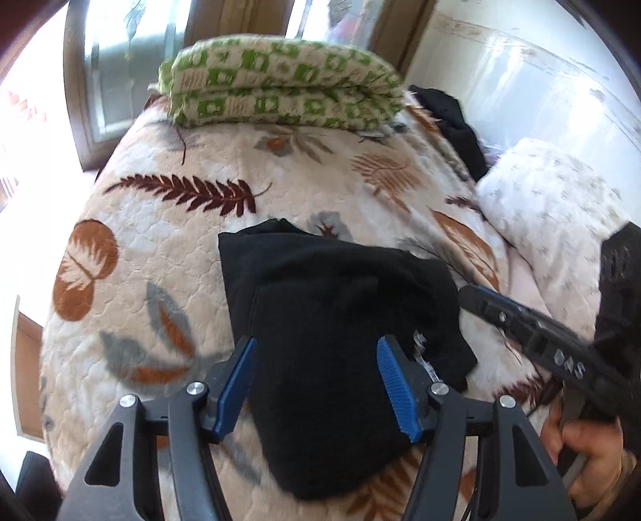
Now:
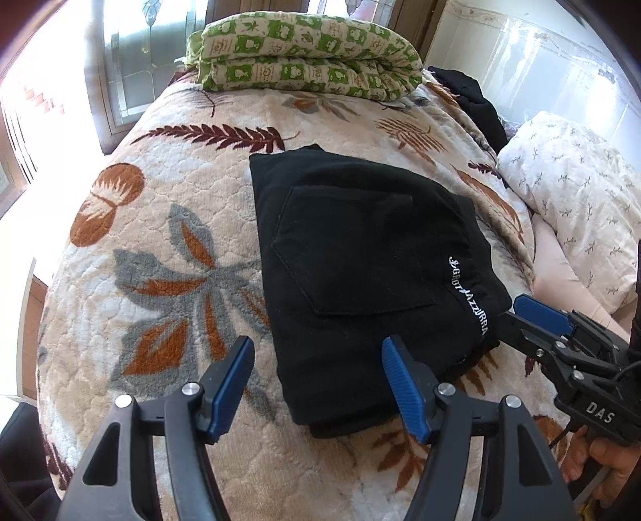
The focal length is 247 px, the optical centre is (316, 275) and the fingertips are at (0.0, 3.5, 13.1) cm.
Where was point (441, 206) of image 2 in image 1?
[407, 283]
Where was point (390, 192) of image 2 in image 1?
[354, 276]
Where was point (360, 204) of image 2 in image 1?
[326, 293]
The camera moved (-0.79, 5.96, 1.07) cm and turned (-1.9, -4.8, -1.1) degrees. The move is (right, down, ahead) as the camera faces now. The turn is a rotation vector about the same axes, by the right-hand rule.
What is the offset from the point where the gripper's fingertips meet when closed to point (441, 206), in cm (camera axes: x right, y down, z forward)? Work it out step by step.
Match in image 1: (407, 283)
Lens distortion: too large to triangulate
Depth ≈ 17.0 cm
Right of the camera ≈ 9.8 cm
Down from the camera ≈ -5.4 cm
From the fingertips = (right, down, depth) - fingertips = (9.8, -5.4, 17.0) - (0.0, 3.5, 13.1) = (9.8, -8.9, 3.9) cm
Between the fingers? no
